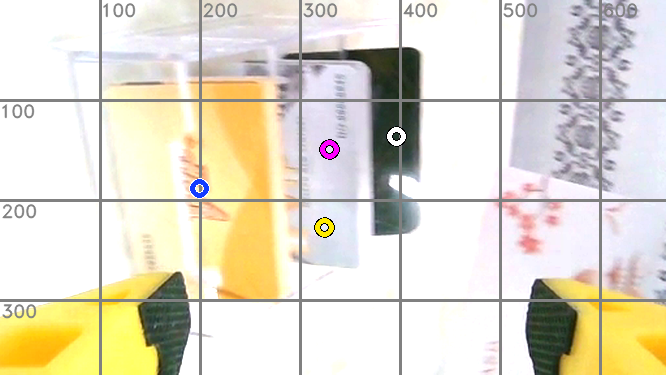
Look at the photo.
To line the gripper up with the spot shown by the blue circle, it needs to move 2.2in left.
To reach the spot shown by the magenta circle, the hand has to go left.
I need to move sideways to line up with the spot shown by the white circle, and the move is 0.6in right.
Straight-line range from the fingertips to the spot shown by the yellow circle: 4.5in.
